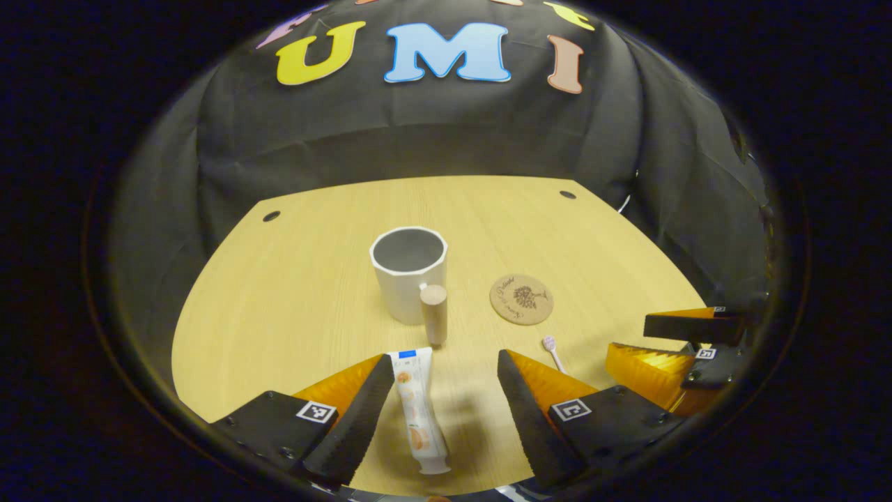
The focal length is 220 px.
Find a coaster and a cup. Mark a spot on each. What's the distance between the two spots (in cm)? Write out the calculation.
Coaster: at (521, 300), depth ≈ 29.6 cm
Cup: at (407, 252), depth ≈ 27.2 cm
Gap across the image ≈ 17.2 cm
Depth gap = 29.6 - 27.2 = 2.4 cm
Total distance = √(gap across the image² + depth gap²) = √(17.2² + 2.4²) = 17.4 cm
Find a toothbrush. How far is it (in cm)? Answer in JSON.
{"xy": [549, 344], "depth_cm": 23.7}
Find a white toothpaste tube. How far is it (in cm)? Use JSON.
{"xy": [410, 361], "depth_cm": 21.9}
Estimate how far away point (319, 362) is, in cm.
21.2
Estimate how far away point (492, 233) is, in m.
0.429
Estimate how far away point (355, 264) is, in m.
0.345
